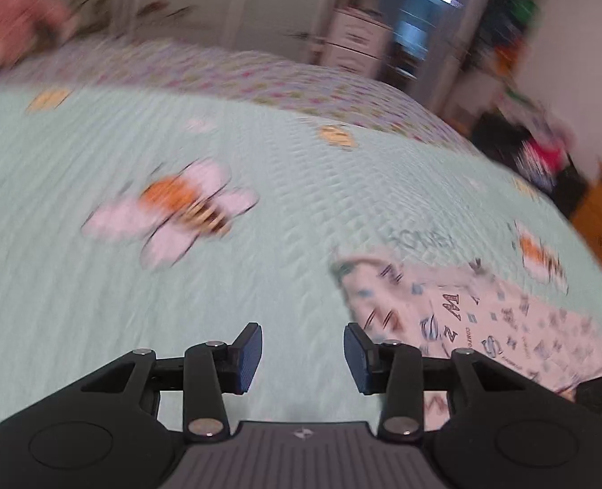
<question>Estimate the distance that separates the spot at pixel (484, 11) and the spot at pixel (215, 213). I need it in cm.</question>
<answer>276.3</answer>
<question>What's the range from the camera to the spot at pixel (520, 129) (cm)?</question>
<answer>148.5</answer>
<question>How far back from the lens is the spot at pixel (484, 11) (cm)?</question>
<answer>181.3</answer>
